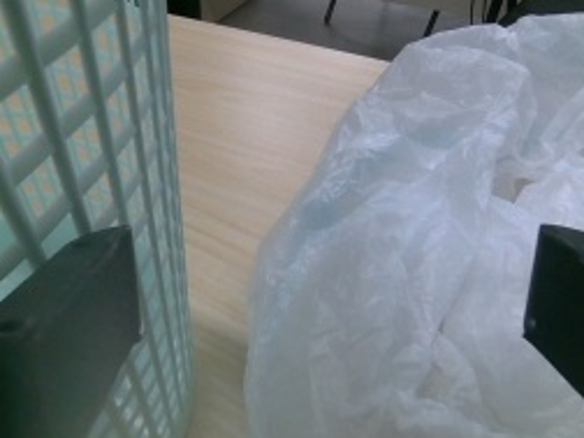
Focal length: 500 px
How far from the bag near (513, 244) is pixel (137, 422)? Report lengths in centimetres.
15.5 cm
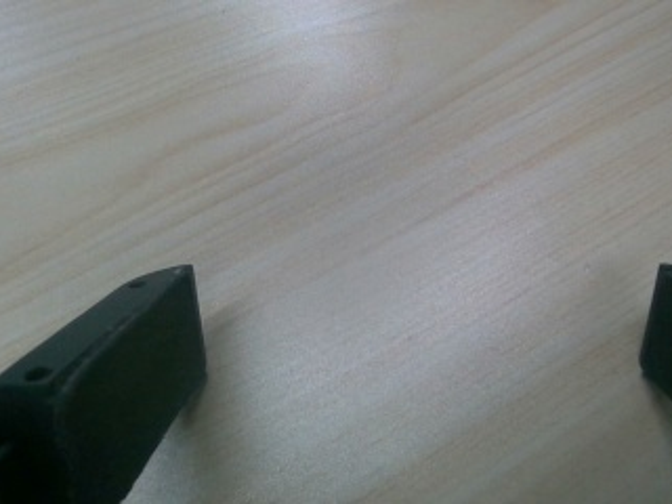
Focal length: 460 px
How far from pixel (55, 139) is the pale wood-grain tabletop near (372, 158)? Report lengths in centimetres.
8.9 cm
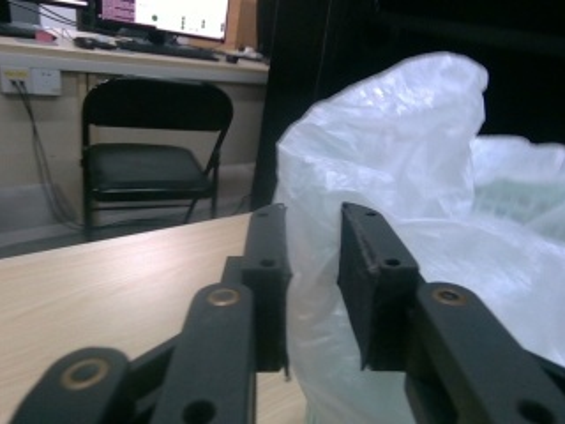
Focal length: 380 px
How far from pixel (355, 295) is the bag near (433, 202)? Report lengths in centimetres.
9.0 cm
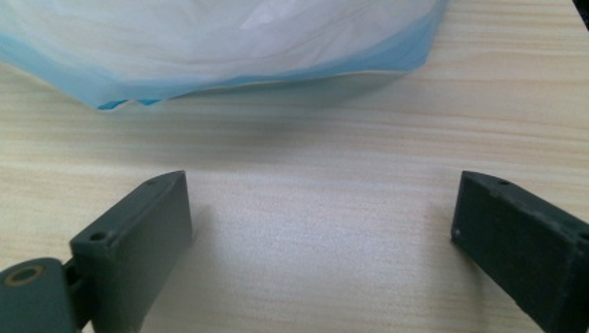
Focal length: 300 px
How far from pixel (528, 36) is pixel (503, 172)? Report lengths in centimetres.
9.3 cm
